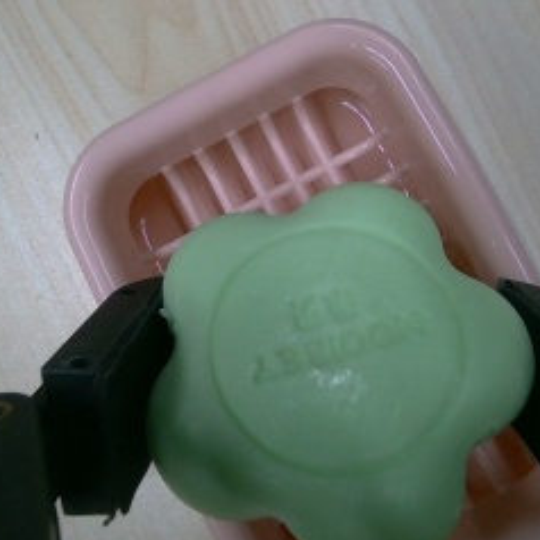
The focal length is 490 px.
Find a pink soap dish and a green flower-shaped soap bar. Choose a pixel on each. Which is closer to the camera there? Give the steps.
Pink soap dish: pixel (318, 116), depth ≈ 10.8 cm
Green flower-shaped soap bar: pixel (346, 375), depth ≈ 6.7 cm
Comparison: 6.7 < 10.8
Closer: green flower-shaped soap bar
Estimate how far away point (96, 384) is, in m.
0.06
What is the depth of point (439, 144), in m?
0.10
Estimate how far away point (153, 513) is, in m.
0.14
